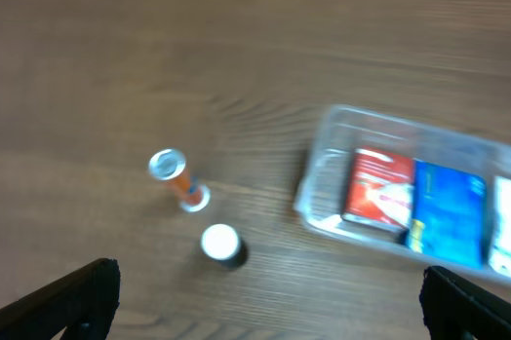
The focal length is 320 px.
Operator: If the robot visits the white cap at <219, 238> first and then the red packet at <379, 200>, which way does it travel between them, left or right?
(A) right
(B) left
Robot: A
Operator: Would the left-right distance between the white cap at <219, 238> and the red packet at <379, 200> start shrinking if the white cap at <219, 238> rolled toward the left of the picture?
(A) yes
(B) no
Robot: B
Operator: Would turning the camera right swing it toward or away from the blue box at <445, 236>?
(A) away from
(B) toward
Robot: B
